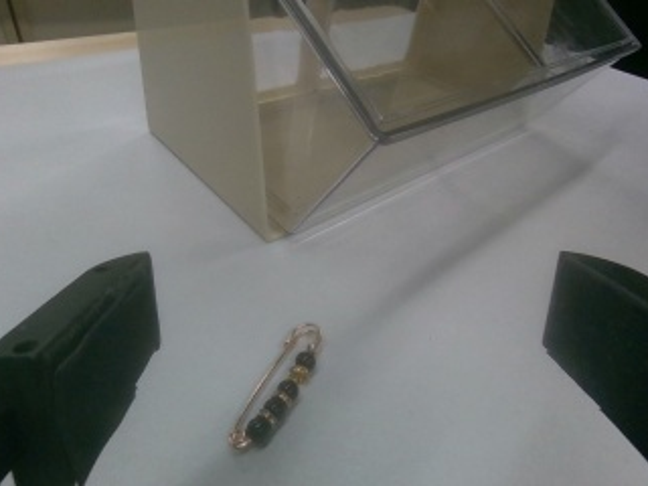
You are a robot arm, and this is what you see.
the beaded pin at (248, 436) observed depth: 14.5 cm
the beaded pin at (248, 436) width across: 1.5 cm
